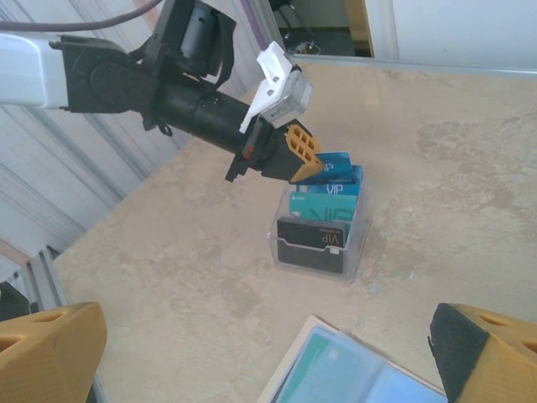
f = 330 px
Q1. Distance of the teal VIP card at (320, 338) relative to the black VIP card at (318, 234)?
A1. Close to 113 millimeters.

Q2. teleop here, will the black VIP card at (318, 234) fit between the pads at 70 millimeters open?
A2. Yes

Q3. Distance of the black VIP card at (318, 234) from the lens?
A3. Maybe 387 millimeters.

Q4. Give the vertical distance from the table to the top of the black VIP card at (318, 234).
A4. Its top is 51 millimeters up.

